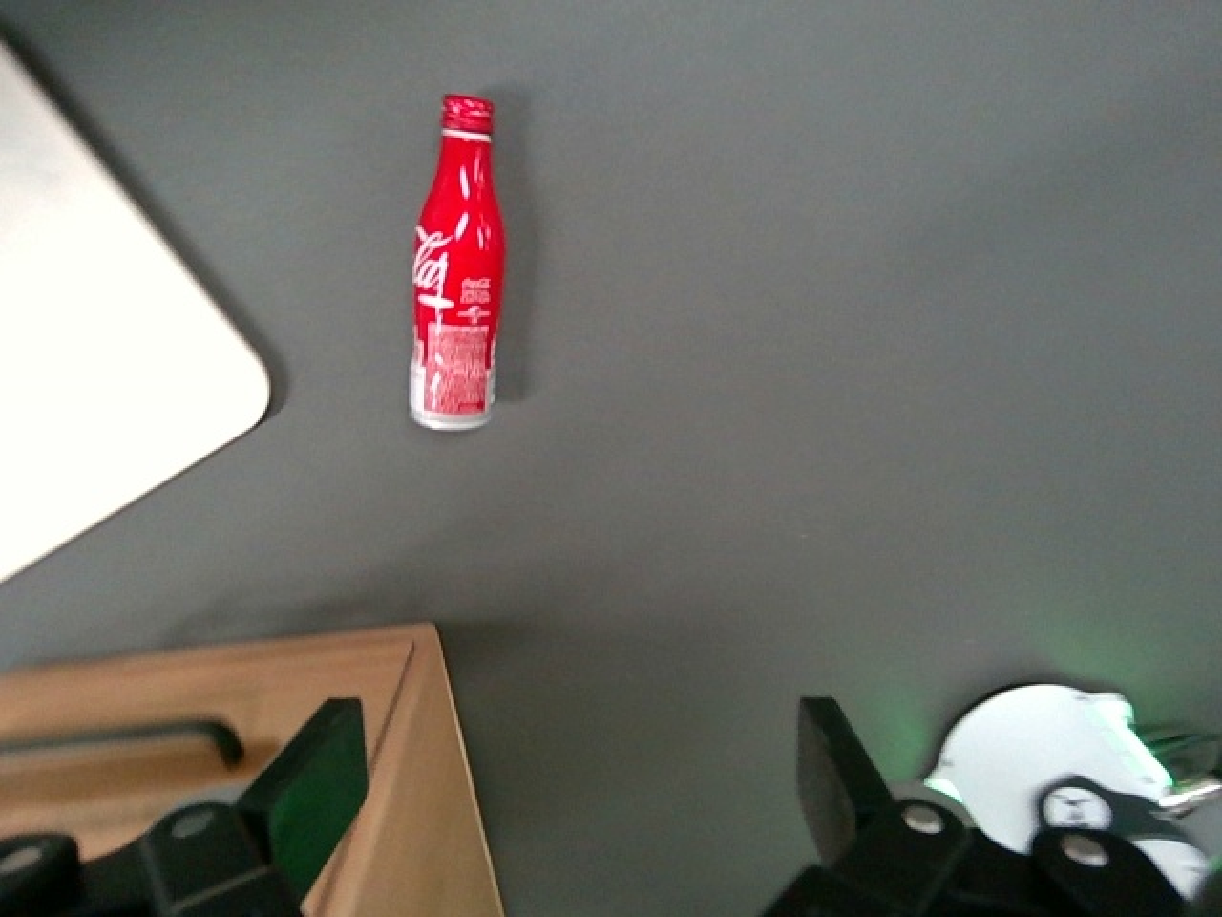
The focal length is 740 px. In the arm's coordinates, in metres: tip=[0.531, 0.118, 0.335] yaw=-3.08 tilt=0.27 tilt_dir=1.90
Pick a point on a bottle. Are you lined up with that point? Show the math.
Bottle: at (461, 234)
Going straight down, the gripper lands at: (564, 337)
Offset right in the image ≈ -0.054 m
Offset up in the image ≈ 0.071 m
Image right, in the arm's axes = (cos(yaw), sin(yaw)) = (cos(-3.08), sin(-3.08)) = (-0.998, -0.062)
Image up, in the arm's axes = (-sin(yaw), cos(yaw)) = (0.062, -0.998)
Move = offset right · image right + offset up · image up = -0.054 · (-0.998, -0.062) + 0.071 · (0.062, -0.998) = (0.058, -0.068) m
Goal = tip + move = (0.531, 0.118) + (0.058, -0.068) = (0.589, 0.050) m
Length of the move = √(0.058² + (-0.068)²) = 0.089 m
Lined up (within 0.02 m)? 0.089 ≥ 0.02, so no
